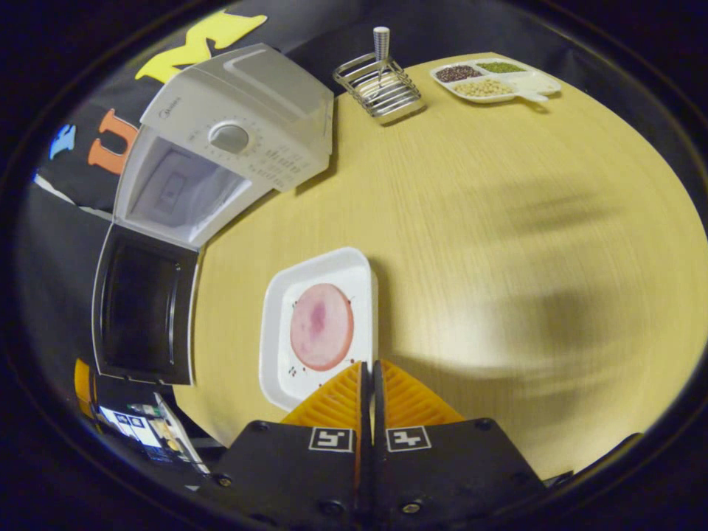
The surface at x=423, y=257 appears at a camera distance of 18 cm.
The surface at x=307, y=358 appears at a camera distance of 18 cm.
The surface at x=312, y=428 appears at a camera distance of 7 cm.
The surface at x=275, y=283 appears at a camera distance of 23 cm.
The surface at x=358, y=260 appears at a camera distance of 18 cm.
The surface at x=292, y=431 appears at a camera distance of 6 cm.
